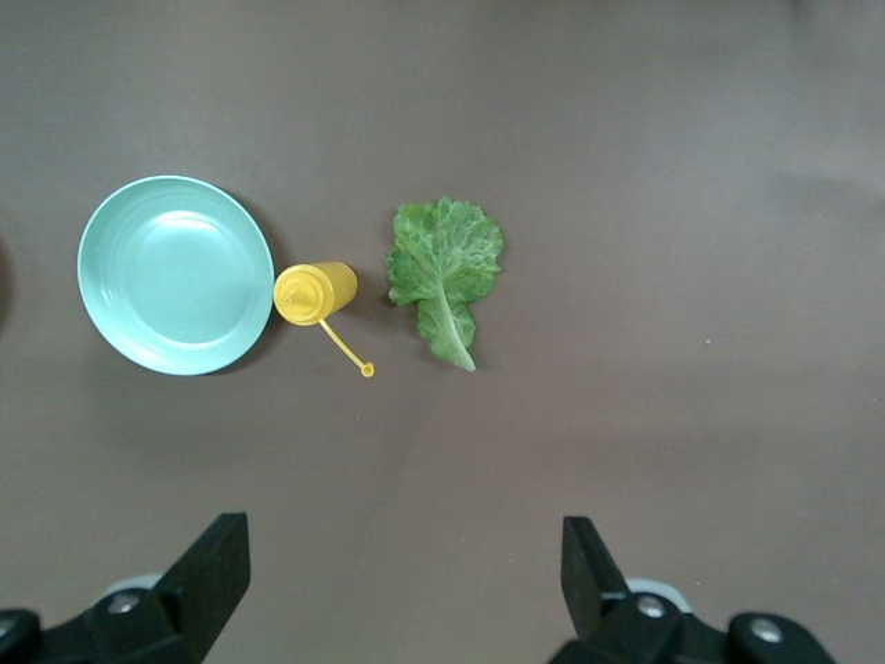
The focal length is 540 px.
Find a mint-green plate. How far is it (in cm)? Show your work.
Location: (177, 274)
Edges: (176, 176), (176, 374)
Size in pixels = 374 - 176 = 198 px
Real size ≈ 19.8 cm
Depth = focal length × real size / size in pixels = 540 × 19.8 / 198 = 54.0 cm
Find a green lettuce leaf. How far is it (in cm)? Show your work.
Location: (445, 269)
Edges: (422, 338), (458, 201)
Size in pixels = √((458 - 422)² + (338 - 201)²) = 142 px
Real size ≈ 14.0 cm
Depth = focal length × real size / size in pixels = 540 × 14.0 / 142 = 53.2 cm
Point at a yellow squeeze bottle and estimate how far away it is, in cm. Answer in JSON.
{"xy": [317, 293], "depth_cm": 40.3}
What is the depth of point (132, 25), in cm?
51.5
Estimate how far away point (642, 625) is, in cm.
9.8
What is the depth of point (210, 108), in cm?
52.7
